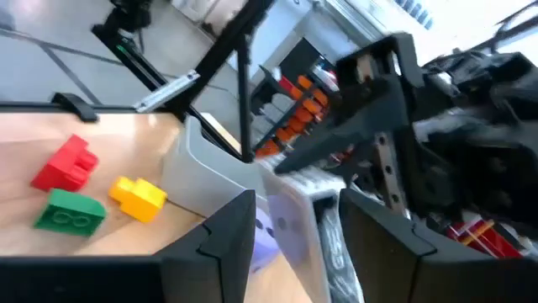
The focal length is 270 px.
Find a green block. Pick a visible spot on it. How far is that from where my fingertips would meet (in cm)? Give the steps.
Where the fingertips would meet: at (296, 199), depth ≈ 10.9 cm
Green block: at (73, 214), depth ≈ 24.5 cm
Ahead = object depth − fingertip depth = 24.5 − 10.9 = 13.6 cm
Right of the fingertips ≈ -18.9 cm
Down from the fingertips ≈ 3.7 cm
Straight-line distance = √(ahead² + right² + down²) = √(13.6² + (-18.9)² + 3.7²) = 23.6 cm
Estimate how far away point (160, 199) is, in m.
0.326
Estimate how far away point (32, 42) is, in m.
1.941
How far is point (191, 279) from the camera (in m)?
0.044
